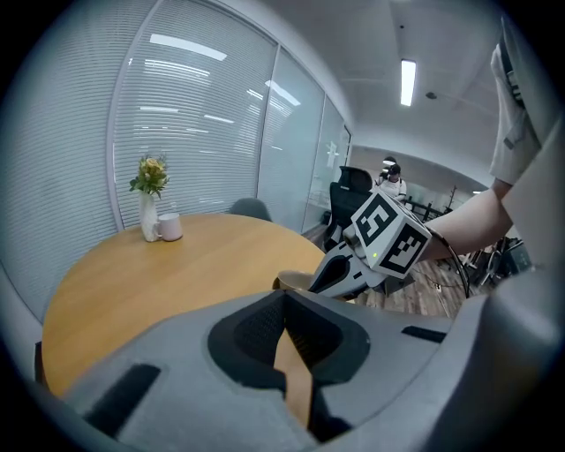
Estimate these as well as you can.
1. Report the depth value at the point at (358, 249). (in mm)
168 mm
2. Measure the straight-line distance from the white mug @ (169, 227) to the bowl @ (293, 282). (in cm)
48.5 cm
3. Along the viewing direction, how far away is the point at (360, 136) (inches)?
117.3 in
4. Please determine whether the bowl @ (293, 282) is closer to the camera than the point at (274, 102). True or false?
True
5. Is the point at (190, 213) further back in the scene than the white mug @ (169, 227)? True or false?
True
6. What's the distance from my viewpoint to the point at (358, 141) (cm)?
306.7 cm
